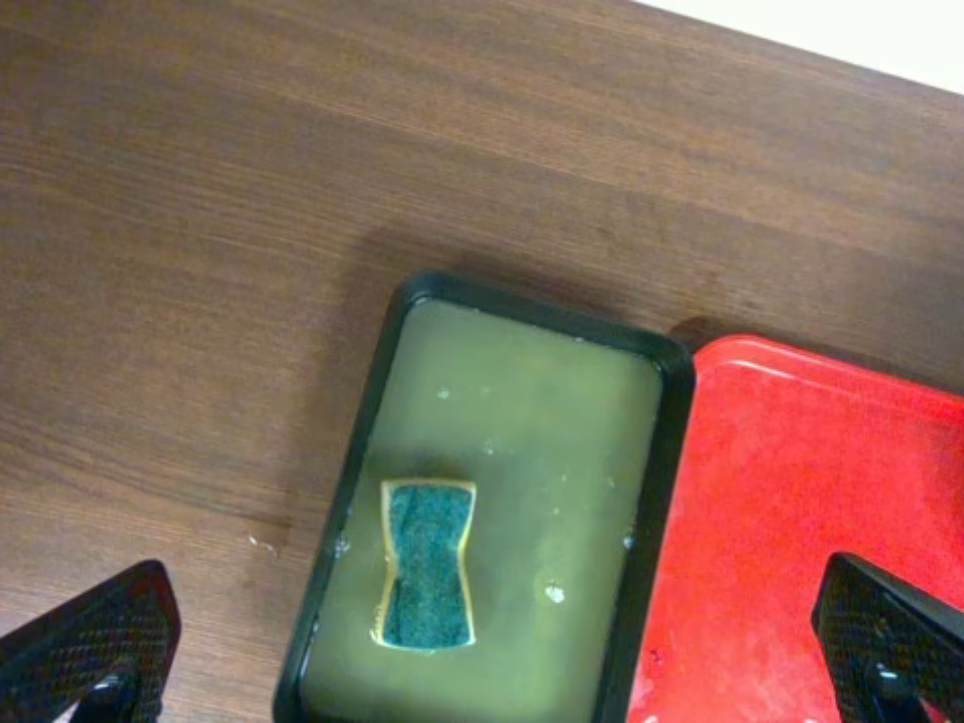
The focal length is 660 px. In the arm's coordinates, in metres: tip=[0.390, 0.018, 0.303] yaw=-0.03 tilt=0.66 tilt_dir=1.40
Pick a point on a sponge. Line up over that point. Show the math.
Sponge: pixel (426, 505)
Where the gripper would land: (444, 516)
Error right in the image: about -0.010 m
Error up in the image: about 0.007 m
Image right, in the arm's axes = (cos(yaw), sin(yaw)) = (cos(-0.03), sin(-0.03)) = (1.000, -0.030)
Image up, in the arm's axes = (-sin(yaw), cos(yaw)) = (0.030, 1.000)
Move = error right * image right + error up * image up = -0.010 * (1.000, -0.030) + 0.007 * (0.030, 1.000) = (-0.010, 0.007) m
Target = tip + move = (0.390, 0.018) + (-0.010, 0.007) = (0.380, 0.025) m
Distance to move = sqrt((-0.010)^2 + 0.007^2) = 0.012 m
Lined up before moving (within 0.02 m)? 0.012 < 0.02, so yes
